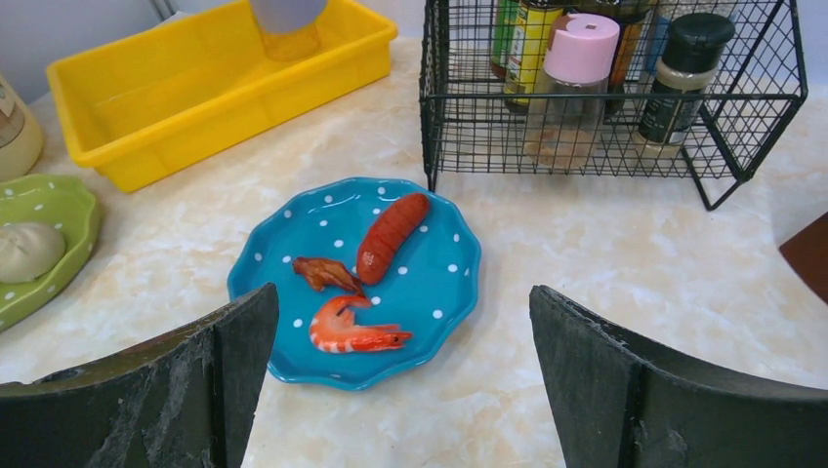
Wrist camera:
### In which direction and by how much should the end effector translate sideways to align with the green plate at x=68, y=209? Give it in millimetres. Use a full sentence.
To line the gripper up with the green plate at x=68, y=209, it needs to move 341 mm to the left.

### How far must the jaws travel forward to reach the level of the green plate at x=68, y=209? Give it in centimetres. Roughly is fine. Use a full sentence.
For the fingertips to be even with the green plate at x=68, y=209, the arm must advance 21 cm.

